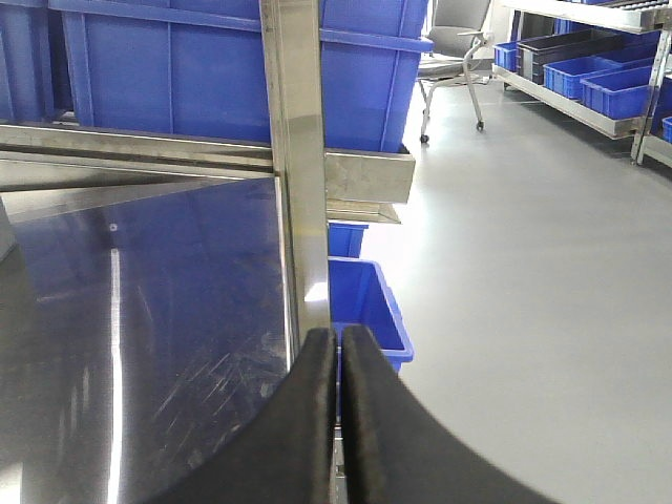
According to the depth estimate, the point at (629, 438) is 124.0 cm from the camera.
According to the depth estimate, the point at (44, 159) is 64.0 cm from the camera.
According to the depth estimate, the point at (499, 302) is 171.7 cm from the camera.
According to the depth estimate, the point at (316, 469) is 6.5 cm from the camera.
